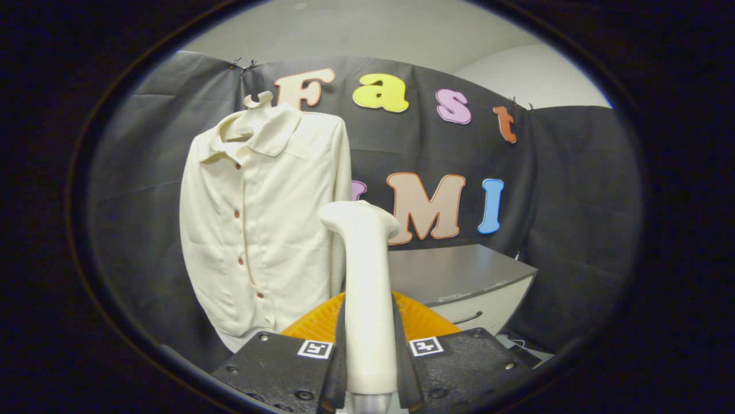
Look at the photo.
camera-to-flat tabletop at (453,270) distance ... 17.3 inches.
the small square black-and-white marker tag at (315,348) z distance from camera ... 2.4 inches.
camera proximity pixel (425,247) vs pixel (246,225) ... Pixel (246,225).
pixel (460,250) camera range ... 23.5 inches.
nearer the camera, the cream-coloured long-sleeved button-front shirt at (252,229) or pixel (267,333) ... Pixel (267,333).
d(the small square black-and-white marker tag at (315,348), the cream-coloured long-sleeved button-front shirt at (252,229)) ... 11.9 inches.
